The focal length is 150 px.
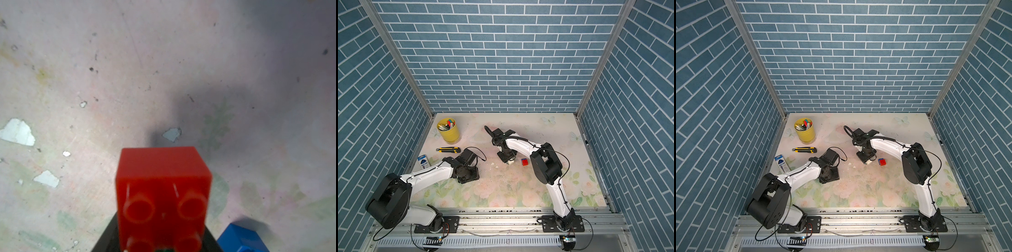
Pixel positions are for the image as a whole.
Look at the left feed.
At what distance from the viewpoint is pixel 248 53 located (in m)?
0.105

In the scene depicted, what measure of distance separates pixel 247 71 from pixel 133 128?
0.083 m

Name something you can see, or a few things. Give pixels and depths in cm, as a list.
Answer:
- red square brick (163, 194): 5.7 cm

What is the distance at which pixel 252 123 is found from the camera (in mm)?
122

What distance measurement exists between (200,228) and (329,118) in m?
0.137

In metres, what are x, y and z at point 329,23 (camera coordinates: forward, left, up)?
(0.108, -0.099, 0.060)

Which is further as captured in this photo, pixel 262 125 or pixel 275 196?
pixel 275 196

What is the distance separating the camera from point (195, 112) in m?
0.110

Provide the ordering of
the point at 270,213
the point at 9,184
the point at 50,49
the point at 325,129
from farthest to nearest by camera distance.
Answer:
the point at 270,213, the point at 325,129, the point at 9,184, the point at 50,49

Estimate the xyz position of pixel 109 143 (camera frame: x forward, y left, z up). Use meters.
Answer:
(0.105, 0.041, -0.012)

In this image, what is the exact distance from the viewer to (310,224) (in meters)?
0.173

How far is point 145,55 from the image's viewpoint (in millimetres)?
92

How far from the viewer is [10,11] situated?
72 millimetres

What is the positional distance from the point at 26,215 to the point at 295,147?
0.729 feet

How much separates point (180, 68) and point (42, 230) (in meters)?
0.163

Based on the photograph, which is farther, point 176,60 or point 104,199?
point 104,199

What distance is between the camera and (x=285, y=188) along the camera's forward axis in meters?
0.150

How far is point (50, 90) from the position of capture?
8.7cm
